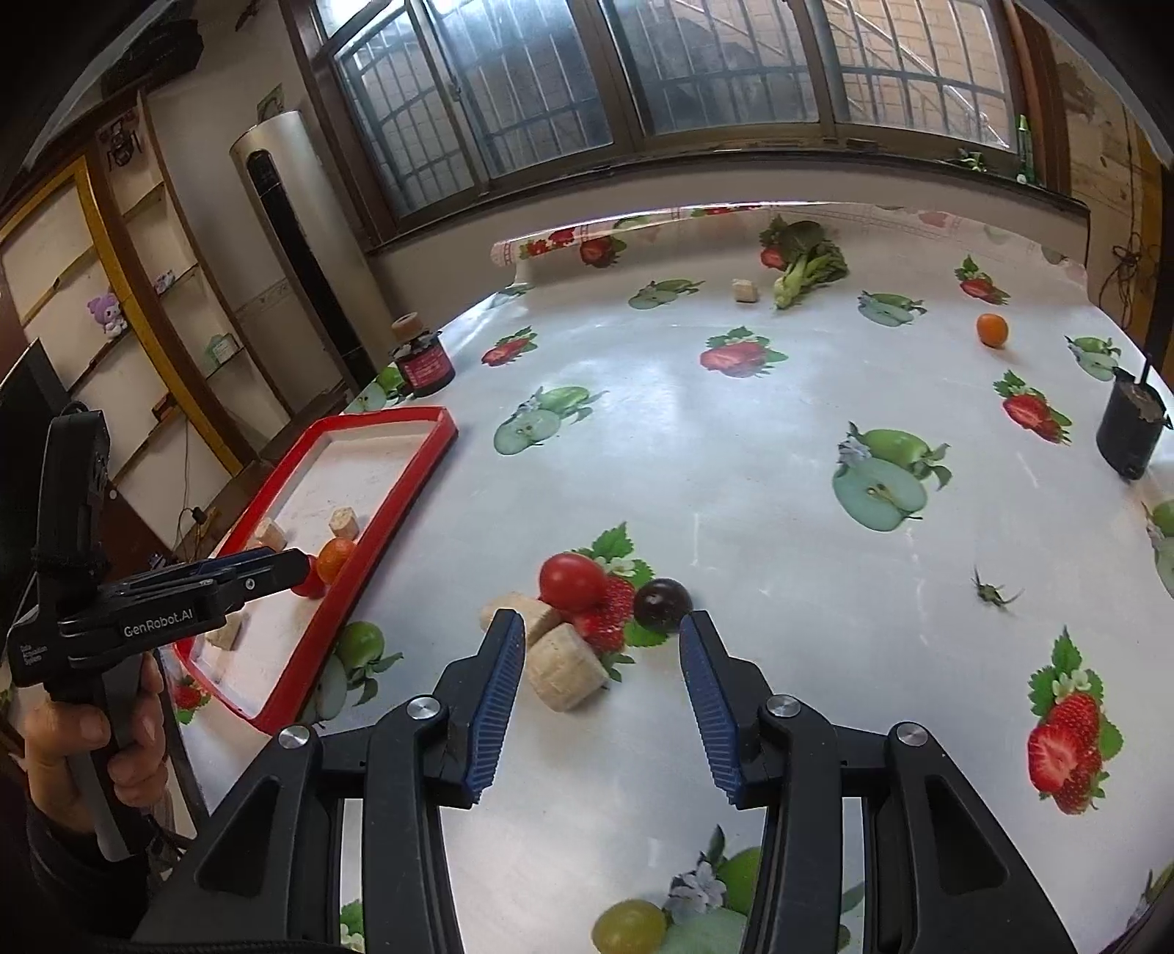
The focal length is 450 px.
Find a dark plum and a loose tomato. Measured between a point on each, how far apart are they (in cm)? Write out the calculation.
Dark plum: pixel (662, 604), depth ≈ 20.0 cm
Loose tomato: pixel (574, 582), depth ≈ 21.9 cm
Difference in the image plane ≈ 4.1 cm
Depth difference = 21.9 − 20.0 = 1.9 cm
Straight-line distance = √(difference in the image plane² + depth difference²) = √(4.1² + 1.9²) = 4.5 cm
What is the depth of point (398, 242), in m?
1.691
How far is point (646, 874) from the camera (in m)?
0.135
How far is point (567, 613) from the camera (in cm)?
22.5
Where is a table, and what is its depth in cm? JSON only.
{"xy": [734, 412], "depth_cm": 31.1}
